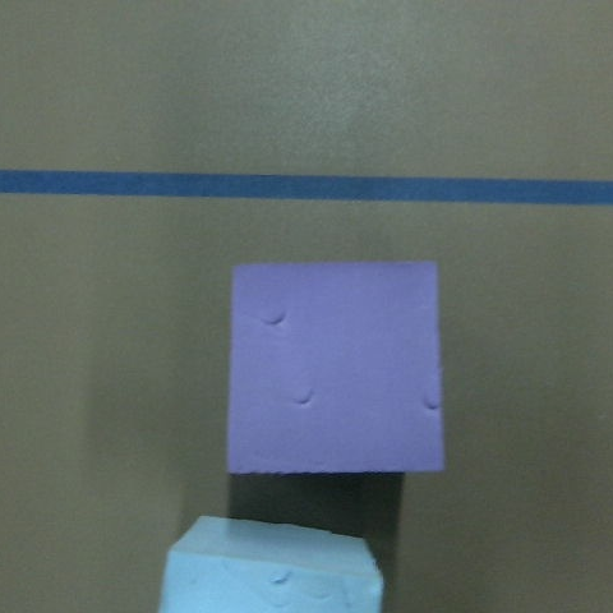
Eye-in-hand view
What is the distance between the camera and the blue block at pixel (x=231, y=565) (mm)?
161 millimetres or so.
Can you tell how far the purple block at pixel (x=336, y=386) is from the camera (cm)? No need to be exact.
Roughly 17 centimetres from the viewpoint.
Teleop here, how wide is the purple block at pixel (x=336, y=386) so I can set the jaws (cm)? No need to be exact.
About 6 centimetres.
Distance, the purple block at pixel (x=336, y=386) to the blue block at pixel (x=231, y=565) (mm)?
It's about 57 millimetres.
